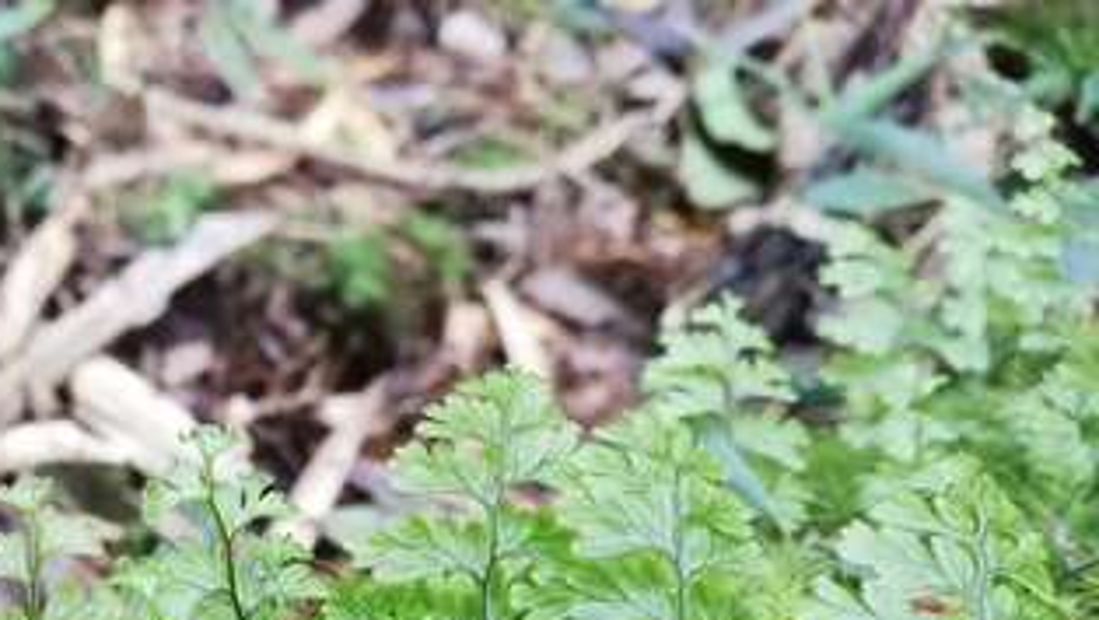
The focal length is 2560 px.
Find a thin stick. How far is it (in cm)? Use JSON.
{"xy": [400, 166], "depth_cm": 50.3}
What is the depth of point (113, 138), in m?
0.499
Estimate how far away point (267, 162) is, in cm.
49.9
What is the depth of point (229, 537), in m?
0.269
